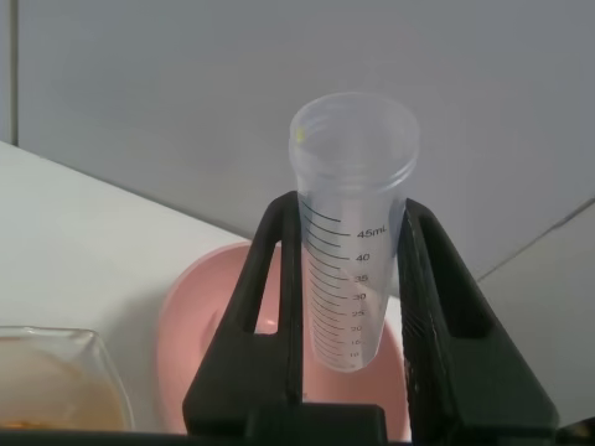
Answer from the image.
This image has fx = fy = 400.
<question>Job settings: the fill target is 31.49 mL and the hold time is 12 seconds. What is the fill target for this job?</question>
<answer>31.49 mL</answer>
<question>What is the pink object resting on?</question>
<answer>The pink object is resting on a white surface.</answer>
<question>Depth to point (x=412, y=209), please. (in mm)</question>
<answer>Roughly 113 mm</answer>
<question>How far apart, point to point, are point (x=418, y=129) and point (x=412, y=209) in mm?</question>
<answer>Roughly 171 mm</answer>
<question>What is the distance between the tube located at (x=348, y=273) and point (x=367, y=302), measured point to point in mm?</question>
<answer>Roughly 16 mm</answer>
<question>Give me the depth of the tube located at (x=348, y=273). (in mm)</question>
<answer>Roughly 120 mm</answer>
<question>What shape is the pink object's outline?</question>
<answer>Round.</answer>
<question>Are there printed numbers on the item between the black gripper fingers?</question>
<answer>Yes, there are.</answer>
